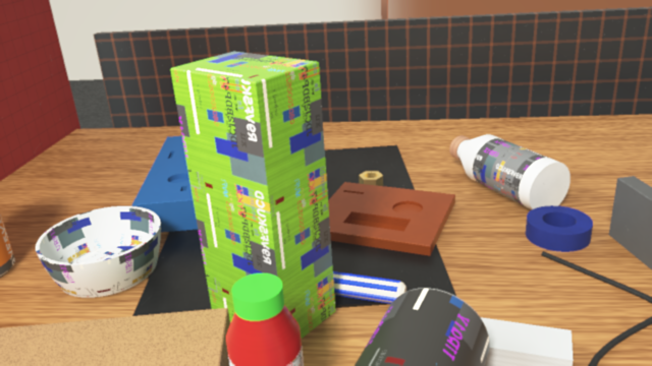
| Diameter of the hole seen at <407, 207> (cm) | 3.3 |
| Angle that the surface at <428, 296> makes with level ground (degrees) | 5 |
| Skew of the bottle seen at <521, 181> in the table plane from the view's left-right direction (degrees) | 63 |
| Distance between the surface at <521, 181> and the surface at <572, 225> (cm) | 6.8 |
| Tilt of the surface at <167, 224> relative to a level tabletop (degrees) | 90 |
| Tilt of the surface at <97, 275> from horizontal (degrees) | 78 |
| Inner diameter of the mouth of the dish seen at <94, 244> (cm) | 10.8 |
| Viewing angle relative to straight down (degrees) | 66 |
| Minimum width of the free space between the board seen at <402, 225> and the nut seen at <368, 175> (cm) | 0.7 |
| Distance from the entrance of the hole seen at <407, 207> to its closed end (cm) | 0.4 |
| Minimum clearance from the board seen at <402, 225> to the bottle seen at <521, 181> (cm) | 4.3 |
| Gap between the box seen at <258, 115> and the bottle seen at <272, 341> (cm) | 4.7 |
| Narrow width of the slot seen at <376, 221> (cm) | 2.7 |
